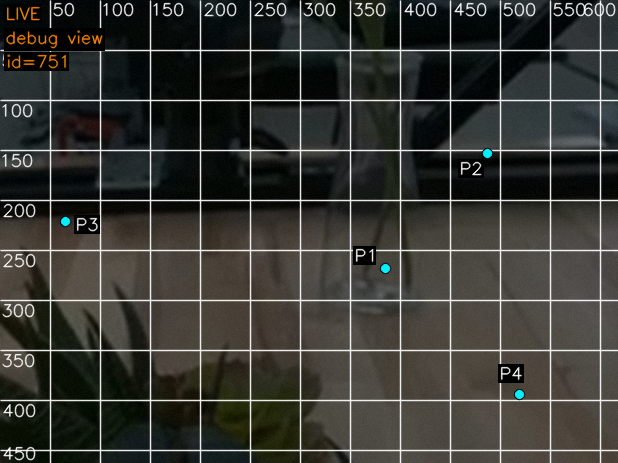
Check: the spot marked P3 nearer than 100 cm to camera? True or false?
True.

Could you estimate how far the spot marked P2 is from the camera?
86.3 cm.

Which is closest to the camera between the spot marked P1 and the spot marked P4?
The spot marked P4.

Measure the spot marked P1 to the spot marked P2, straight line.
27.8 cm.

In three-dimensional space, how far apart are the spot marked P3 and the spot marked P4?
39.6 cm.

